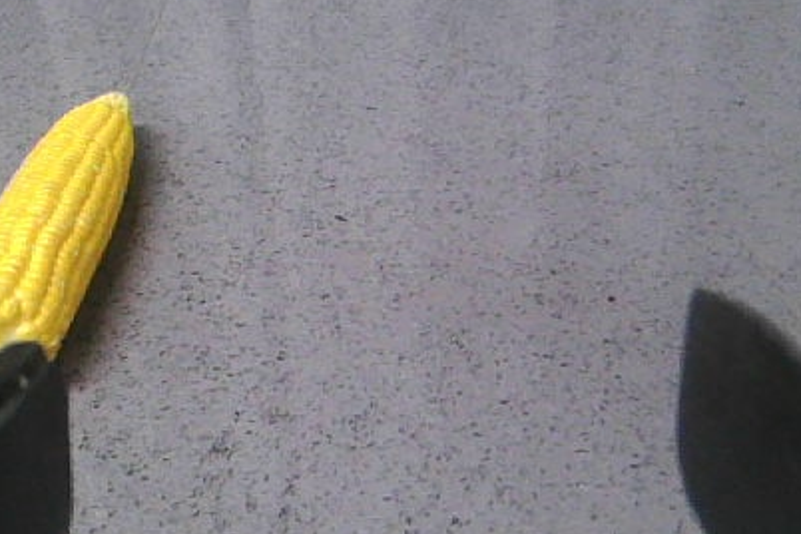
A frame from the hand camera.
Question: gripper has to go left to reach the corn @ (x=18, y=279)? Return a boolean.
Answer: True

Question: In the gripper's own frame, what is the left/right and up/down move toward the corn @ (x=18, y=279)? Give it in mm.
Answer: Left: 128 mm, down: 103 mm.

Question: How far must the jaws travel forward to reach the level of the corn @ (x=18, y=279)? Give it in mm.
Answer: Approx. 217 mm.

